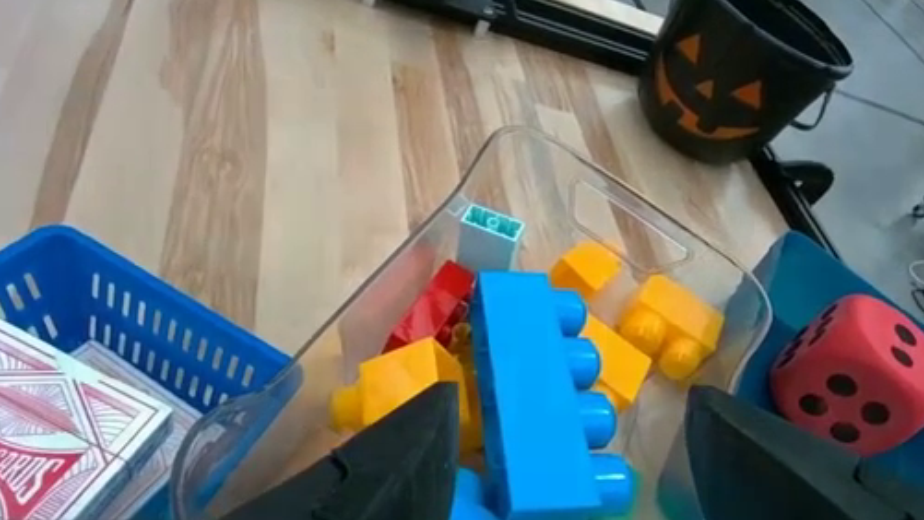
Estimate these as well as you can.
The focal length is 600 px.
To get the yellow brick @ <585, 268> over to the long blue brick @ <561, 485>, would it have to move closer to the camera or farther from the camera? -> closer
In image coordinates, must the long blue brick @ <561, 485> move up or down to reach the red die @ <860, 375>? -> up
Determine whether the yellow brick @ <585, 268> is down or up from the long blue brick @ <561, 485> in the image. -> up
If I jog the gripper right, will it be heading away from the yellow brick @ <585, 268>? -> no
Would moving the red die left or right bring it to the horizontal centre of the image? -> left
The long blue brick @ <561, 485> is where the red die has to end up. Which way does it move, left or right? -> left
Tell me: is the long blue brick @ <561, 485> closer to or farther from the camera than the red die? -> closer
